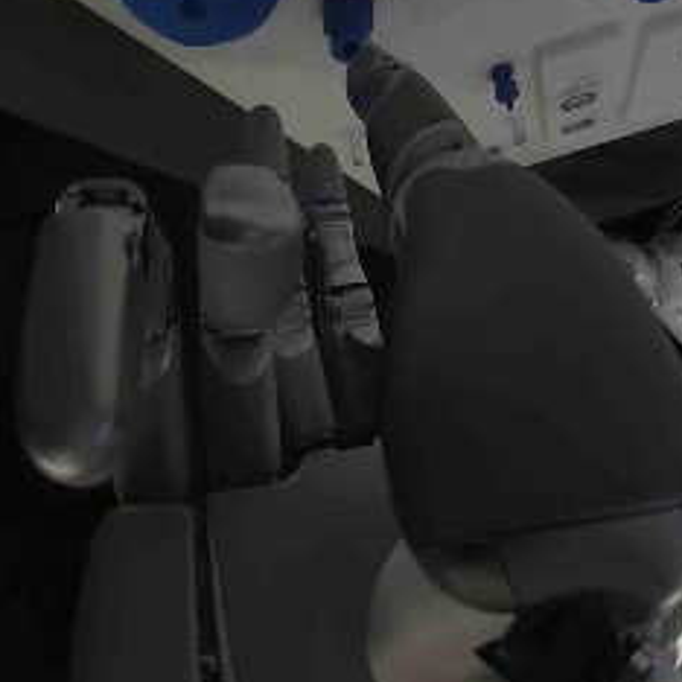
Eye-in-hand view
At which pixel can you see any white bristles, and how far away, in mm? I don't see the white bristles anywhere in the frame.
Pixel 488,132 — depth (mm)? approximately 254 mm
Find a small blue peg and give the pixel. 345,13
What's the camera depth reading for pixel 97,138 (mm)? approximately 218 mm
